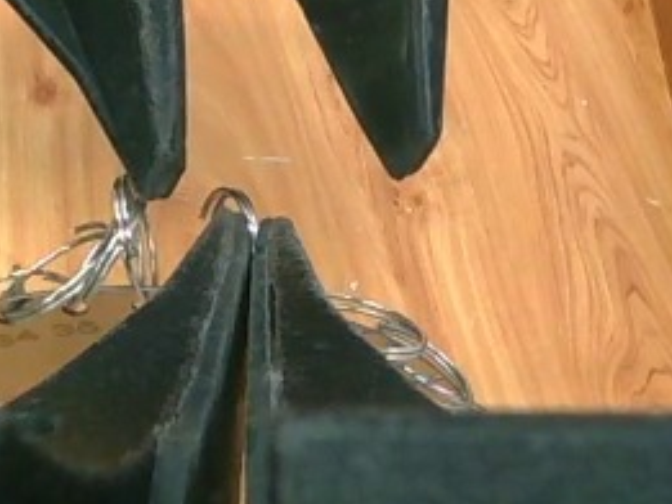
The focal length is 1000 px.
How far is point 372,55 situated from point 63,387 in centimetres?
11.4

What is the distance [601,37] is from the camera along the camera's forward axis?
1.864 feet

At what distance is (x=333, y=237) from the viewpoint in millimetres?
449

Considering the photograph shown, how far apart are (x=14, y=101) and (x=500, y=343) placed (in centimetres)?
23.8

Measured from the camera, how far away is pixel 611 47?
0.566m

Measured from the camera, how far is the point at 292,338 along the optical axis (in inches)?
3.83

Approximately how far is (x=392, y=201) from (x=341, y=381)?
38.3 cm

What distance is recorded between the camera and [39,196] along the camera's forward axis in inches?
16.34

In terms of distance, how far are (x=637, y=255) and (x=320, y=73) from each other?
177mm

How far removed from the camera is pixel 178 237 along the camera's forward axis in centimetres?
42.6

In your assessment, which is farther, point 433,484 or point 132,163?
point 132,163

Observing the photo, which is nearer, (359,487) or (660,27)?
(359,487)

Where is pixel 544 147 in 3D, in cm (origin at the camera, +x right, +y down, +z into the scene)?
(10.6, -5.4, 51.2)

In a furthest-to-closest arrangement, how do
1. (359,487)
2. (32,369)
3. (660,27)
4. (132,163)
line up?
(660,27)
(32,369)
(132,163)
(359,487)

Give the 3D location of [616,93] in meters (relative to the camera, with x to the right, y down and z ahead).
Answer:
(0.153, -0.087, 0.548)

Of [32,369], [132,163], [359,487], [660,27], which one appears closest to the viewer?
[359,487]

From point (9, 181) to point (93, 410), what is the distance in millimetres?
357

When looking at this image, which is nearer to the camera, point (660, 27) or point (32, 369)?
point (32, 369)

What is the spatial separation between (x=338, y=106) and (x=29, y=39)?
150mm

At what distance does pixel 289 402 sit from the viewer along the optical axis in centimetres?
8.3

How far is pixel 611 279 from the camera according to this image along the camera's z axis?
0.483 metres

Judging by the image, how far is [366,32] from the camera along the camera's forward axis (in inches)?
7.33

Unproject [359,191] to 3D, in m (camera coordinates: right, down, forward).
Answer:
(0.010, -0.029, 0.465)
